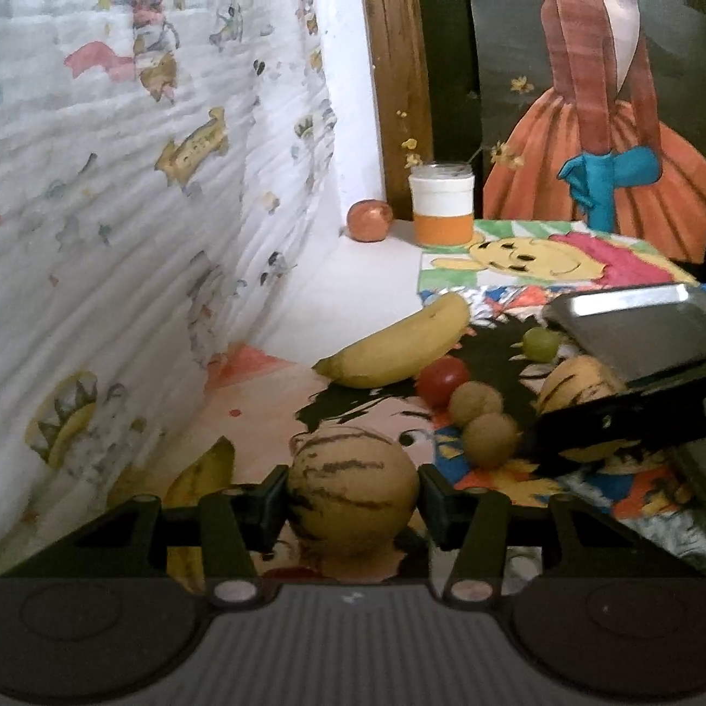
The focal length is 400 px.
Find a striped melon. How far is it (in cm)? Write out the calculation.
Position in the image: (354, 481)
Endpoints: (288, 491), (418, 491)
Apparent span = 418 - 288 = 130 px
Physical span ~ 4.4 cm
Depth = focal length * physical span / apparent span = 400 * 4.4 / 130 = 13.5 cm
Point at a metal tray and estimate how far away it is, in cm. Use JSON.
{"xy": [647, 332], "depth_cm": 27.6}
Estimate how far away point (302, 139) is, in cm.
29.3
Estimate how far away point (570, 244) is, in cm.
47.2
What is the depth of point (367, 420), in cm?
23.2
